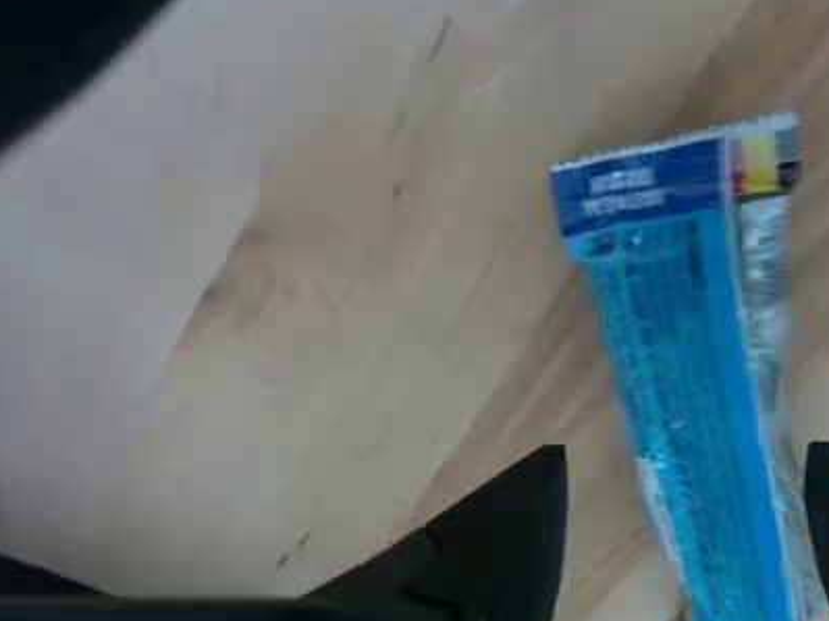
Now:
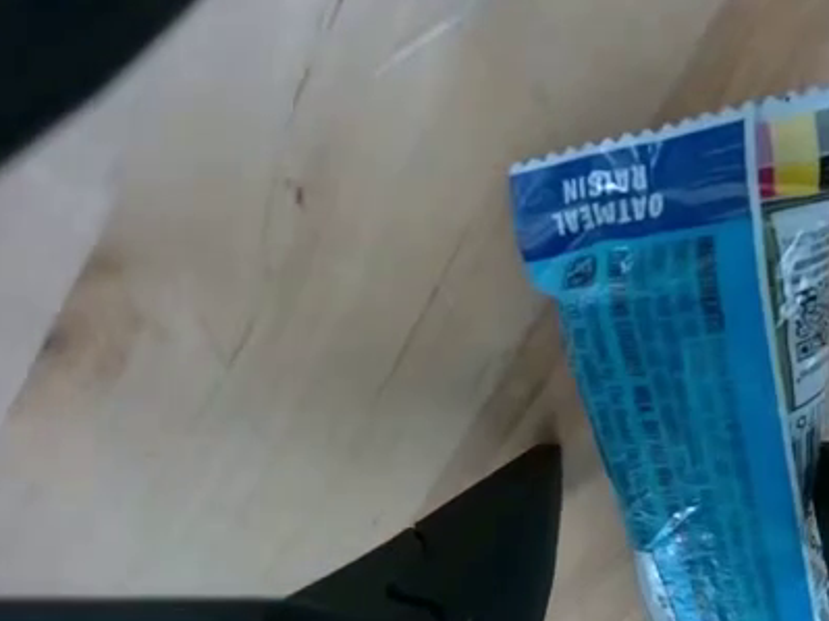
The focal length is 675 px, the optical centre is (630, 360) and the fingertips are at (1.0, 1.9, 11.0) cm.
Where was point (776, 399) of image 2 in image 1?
[741, 339]
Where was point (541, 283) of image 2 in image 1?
[573, 252]
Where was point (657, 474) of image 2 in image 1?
[656, 394]
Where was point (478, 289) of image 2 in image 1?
[527, 254]
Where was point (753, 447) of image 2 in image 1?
[725, 374]
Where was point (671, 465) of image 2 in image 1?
[666, 387]
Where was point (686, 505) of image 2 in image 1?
[678, 419]
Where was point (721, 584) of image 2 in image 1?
[704, 482]
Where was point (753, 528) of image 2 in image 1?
[726, 438]
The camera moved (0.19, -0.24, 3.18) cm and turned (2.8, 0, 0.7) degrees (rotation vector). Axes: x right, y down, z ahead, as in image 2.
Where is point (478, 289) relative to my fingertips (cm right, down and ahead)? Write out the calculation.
In image 1: (527, 254)
Lens distortion: small
With the camera's turn undone = (527, 254) rotated by (-2.8, 0, -0.7) degrees = (527, 289)
Parallax in x = 527 - 478 = 49 px
Pixels from centre = 527 - 630 = -103 px
Depth = (focal length × move right - pixels from centre × move ahead) / parallax = (675 × 0.19 - (-103) × 3.18) / 49 = (128.25 - (-327.54)) / 49 = 455.79 / 49 = 9.3 cm
Right of the camera = (x - centre x) × depth / focal length = (478 - 630) × 9.3 / 675 = -2.1 cm
Down from the camera = (y - centre y) × depth / focal length = (289 - 360) × 9.3 / 675 = -1.0 cm
Offset = (right, down, depth) - fingertips = (-2.1, -1.0, 9.3) - (1.0, 1.9, 11.0) = (-3.1, -2.9, -1.7) cm
Would closing now pinch that exact spot? no
